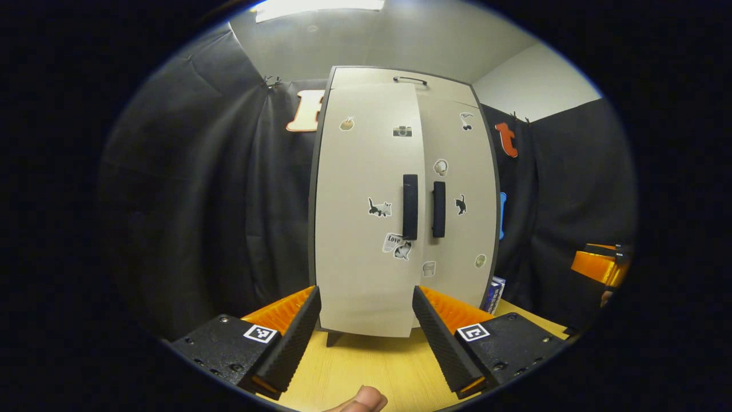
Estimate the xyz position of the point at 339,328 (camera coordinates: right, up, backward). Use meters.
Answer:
(-0.065, -0.350, -0.376)

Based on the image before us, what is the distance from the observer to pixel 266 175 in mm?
754

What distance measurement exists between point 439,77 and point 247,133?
85.1 centimetres

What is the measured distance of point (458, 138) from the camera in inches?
16.96

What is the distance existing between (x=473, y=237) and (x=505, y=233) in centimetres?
56.8

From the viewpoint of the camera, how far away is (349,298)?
37.7cm

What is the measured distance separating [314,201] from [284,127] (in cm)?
61.9

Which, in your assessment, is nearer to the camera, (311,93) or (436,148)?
(436,148)

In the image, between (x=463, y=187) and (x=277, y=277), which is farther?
(x=277, y=277)

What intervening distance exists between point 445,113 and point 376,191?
0.361 m

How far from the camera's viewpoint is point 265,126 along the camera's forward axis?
74.3cm

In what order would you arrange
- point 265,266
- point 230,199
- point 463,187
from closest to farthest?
1. point 463,187
2. point 230,199
3. point 265,266

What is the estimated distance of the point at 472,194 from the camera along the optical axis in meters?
0.422

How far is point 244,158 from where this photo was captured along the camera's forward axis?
65.7 cm

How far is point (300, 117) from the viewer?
0.761 m

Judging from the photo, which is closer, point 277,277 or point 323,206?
point 323,206

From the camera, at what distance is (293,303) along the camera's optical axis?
0.357 ft

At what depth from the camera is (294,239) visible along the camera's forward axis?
785mm

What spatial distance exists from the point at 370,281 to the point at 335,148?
0.356 meters

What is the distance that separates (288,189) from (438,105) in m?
0.712

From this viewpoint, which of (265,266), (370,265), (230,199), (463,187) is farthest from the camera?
(265,266)

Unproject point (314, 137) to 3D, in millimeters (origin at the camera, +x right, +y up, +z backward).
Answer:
(-238, 378, -774)

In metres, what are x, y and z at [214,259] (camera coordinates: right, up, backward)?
(-0.515, -0.197, -0.445)
